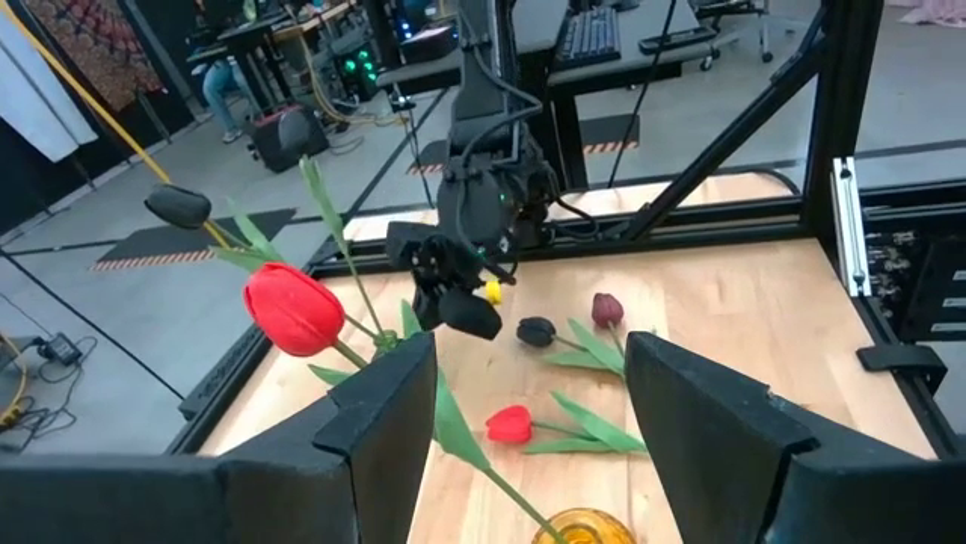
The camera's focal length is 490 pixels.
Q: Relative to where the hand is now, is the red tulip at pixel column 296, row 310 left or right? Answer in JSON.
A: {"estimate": "left"}
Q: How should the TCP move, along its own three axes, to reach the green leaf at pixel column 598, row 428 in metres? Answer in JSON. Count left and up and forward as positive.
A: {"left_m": -0.091, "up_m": -0.229, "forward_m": 0.279}
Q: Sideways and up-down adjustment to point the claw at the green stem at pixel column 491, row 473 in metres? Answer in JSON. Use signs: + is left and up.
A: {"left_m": 0.008, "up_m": -0.136}
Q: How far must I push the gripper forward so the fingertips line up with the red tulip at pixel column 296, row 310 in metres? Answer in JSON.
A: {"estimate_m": 0.101}
